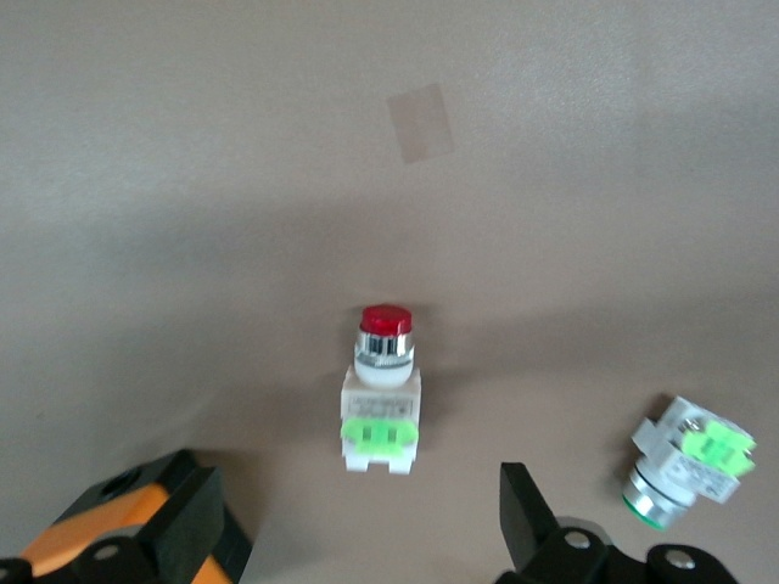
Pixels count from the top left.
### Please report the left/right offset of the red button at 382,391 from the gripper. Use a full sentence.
The lateral shift required before the jaws line up with the red button at 382,391 is 0.005m right.

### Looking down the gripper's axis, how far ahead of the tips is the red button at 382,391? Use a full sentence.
Along the gripper's pointing direction, the red button at 382,391 lies ahead of the fingertips by 0.053m.

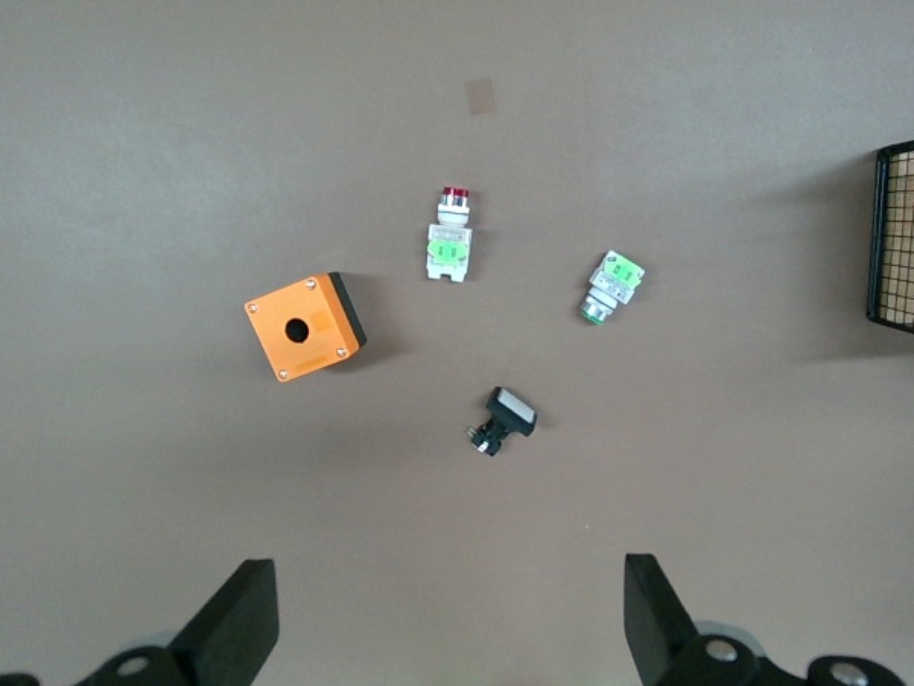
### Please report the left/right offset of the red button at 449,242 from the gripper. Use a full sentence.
The lateral shift required before the jaws line up with the red button at 449,242 is 0.028m left.

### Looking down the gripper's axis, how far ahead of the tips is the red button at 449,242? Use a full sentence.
Along the gripper's pointing direction, the red button at 449,242 lies ahead of the fingertips by 0.376m.

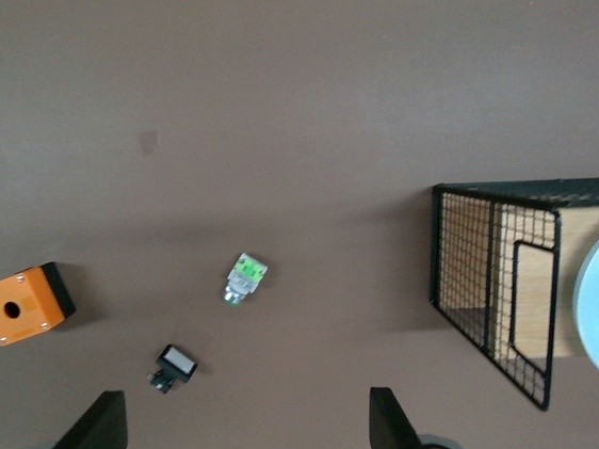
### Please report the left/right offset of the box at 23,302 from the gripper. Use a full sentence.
The lateral shift required before the jaws line up with the box at 23,302 is 0.295m left.

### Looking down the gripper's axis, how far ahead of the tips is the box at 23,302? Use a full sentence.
Along the gripper's pointing direction, the box at 23,302 lies ahead of the fingertips by 0.328m.

